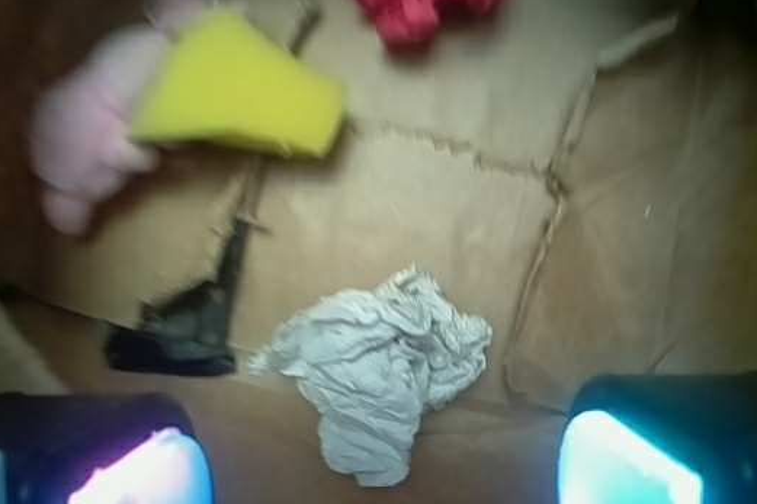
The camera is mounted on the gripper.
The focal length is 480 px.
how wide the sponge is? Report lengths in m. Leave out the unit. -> 0.035
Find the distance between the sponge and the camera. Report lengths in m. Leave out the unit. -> 0.132
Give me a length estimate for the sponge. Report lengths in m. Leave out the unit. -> 0.054
